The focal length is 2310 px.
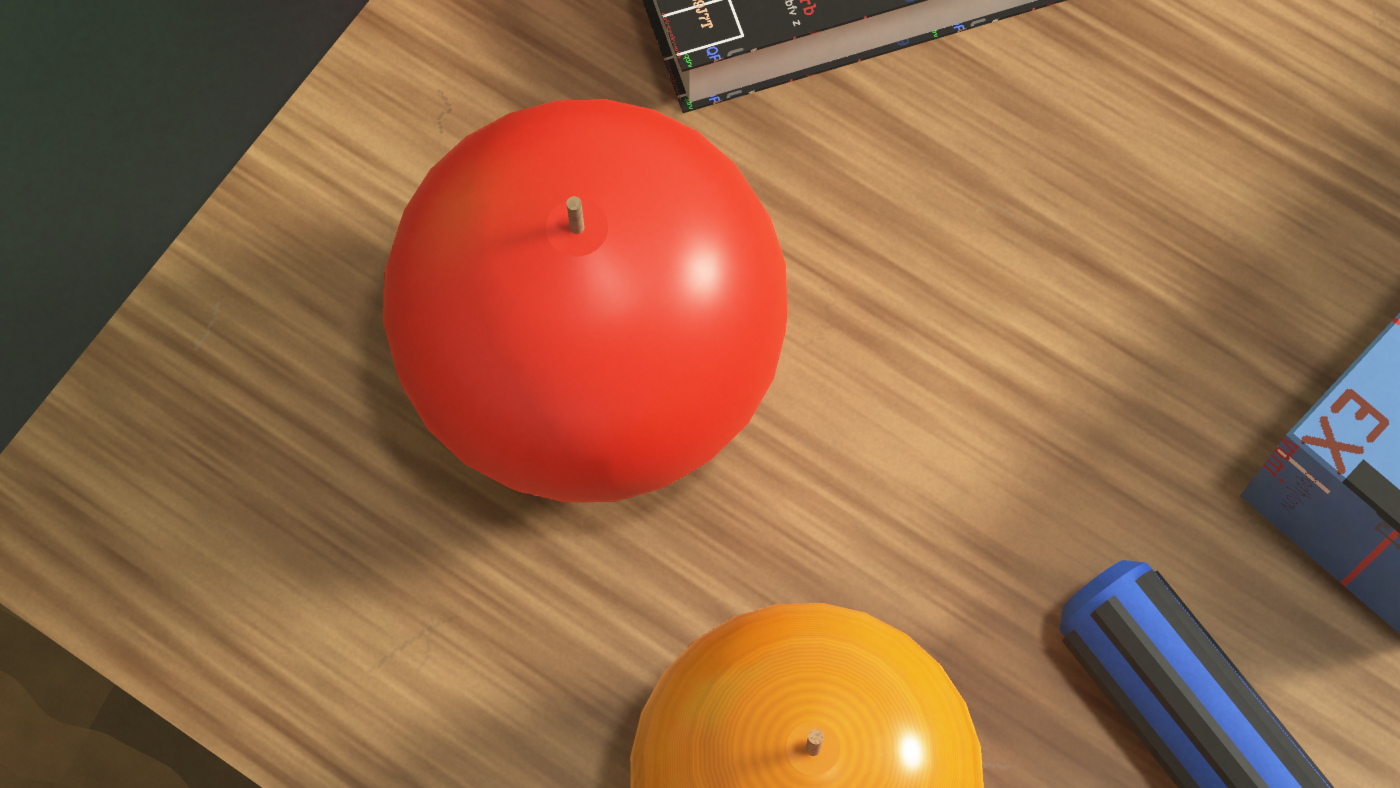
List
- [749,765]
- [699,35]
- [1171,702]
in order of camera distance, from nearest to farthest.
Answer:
[749,765], [1171,702], [699,35]

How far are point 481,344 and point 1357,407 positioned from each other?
0.157 meters

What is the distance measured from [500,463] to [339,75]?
11.4 cm

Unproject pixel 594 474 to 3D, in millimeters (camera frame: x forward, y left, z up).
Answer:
(409, 19, -14)

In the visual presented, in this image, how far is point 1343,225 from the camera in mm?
471

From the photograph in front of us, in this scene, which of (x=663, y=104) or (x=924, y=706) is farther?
(x=663, y=104)

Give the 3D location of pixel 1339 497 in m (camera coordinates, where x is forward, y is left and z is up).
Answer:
(0.417, -0.116, -0.019)

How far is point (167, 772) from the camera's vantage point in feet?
3.777

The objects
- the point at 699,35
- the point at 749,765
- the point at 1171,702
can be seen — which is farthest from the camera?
the point at 699,35

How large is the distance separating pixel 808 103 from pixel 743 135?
1.5 centimetres

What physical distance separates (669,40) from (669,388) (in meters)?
0.109

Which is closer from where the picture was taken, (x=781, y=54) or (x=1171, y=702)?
(x=1171, y=702)

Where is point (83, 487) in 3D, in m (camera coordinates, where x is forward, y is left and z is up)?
(0.452, 0.121, -0.018)

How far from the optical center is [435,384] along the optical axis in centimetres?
40.6

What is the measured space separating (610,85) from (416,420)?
0.271ft

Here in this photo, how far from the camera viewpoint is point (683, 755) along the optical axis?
1.262ft

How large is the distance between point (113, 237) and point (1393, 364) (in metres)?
0.252

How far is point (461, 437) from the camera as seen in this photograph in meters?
0.410

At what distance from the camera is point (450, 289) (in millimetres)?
399

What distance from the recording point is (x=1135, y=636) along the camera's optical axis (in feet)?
1.377

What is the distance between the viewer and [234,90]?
1.581 ft

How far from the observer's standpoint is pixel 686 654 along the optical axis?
1.315 feet
